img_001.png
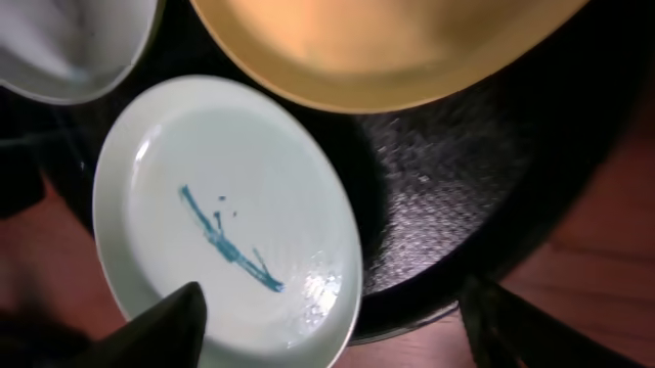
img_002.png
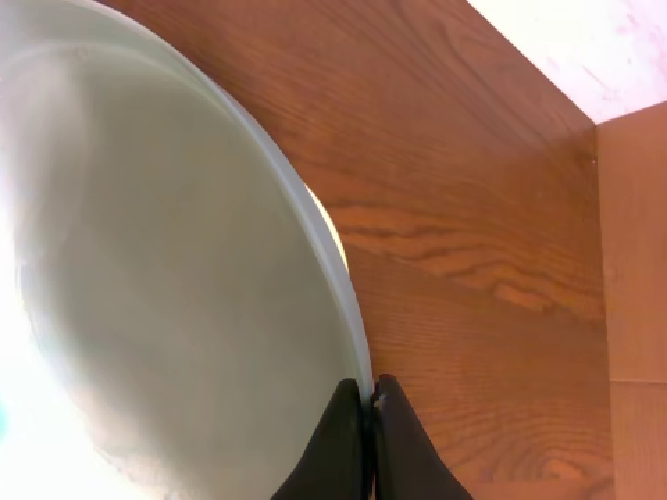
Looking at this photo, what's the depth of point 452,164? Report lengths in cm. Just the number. 46.6
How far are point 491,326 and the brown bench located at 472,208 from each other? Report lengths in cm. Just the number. 12.4
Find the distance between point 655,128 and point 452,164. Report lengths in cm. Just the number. 40.2
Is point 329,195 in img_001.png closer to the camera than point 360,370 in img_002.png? no
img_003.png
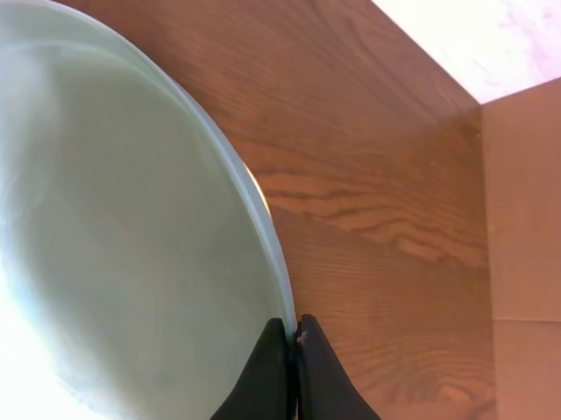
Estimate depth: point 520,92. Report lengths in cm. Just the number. 68.1
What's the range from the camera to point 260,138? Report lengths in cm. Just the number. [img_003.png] 37.0
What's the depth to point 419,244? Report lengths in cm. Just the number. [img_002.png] 41.6
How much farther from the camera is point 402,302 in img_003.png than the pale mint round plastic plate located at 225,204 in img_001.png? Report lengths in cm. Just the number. 27.6
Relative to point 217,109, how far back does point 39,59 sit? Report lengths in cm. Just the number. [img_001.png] 3.8
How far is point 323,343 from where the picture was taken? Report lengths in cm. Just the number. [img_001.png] 17.7
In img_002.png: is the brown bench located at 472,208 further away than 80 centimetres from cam no
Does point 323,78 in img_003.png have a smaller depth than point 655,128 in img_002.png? yes
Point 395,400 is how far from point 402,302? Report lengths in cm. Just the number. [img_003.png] 11.2
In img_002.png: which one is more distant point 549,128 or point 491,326 point 549,128
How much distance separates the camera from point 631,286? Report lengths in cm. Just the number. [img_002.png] 60.5
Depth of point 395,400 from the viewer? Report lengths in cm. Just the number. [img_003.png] 43.0
